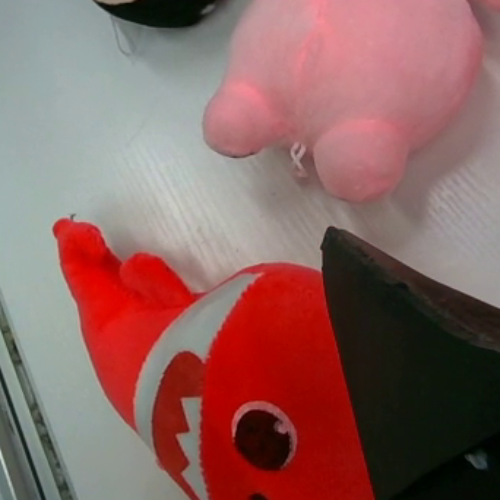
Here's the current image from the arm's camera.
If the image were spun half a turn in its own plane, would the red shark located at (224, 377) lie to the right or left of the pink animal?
right

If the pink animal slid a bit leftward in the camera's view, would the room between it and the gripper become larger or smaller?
smaller

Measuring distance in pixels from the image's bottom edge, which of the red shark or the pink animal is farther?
the pink animal

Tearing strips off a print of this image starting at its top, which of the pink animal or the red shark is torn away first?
the pink animal

